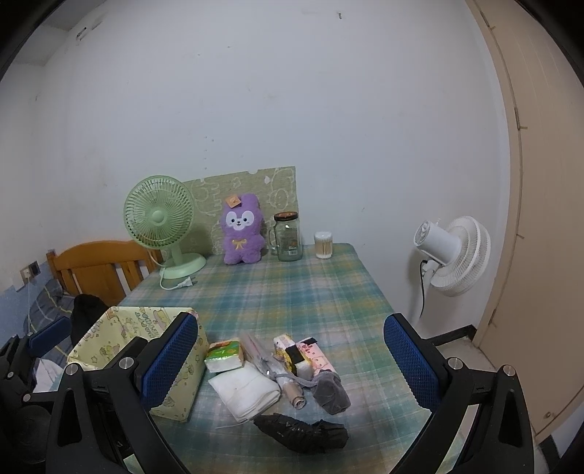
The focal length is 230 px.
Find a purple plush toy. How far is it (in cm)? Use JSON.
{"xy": [244, 244], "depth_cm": 67.1}
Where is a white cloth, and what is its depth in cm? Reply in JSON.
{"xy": [246, 392], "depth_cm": 24.6}
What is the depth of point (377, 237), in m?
0.78
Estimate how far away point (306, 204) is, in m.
0.74
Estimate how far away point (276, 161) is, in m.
0.69
